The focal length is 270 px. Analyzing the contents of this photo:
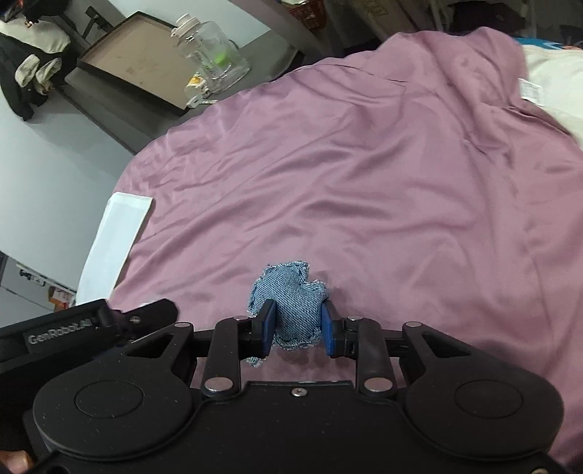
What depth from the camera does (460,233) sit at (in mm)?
164

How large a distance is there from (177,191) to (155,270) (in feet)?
0.43

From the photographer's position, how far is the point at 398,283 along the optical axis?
0.17 metres

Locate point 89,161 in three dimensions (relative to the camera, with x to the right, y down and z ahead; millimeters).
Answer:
(-1232, -462, 1196)

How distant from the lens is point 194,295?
254 mm

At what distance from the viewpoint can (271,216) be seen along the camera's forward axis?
0.816 feet

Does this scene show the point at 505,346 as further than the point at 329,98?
No

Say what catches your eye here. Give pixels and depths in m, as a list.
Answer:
- frayed denim pouch (292, 299): 0.135 m

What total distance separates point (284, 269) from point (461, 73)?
24.3 centimetres

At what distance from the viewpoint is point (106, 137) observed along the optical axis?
1.28 m

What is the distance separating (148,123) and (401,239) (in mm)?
766

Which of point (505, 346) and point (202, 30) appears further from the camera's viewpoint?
point (202, 30)

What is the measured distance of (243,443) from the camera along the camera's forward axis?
0.04 m

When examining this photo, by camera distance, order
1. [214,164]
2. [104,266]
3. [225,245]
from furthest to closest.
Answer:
1. [104,266]
2. [214,164]
3. [225,245]

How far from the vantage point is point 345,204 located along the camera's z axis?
8.57 inches

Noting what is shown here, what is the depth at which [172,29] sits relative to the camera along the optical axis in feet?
2.24

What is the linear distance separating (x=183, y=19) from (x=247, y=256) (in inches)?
23.57

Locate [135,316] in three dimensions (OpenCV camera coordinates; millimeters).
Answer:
(-88, 41, 123)
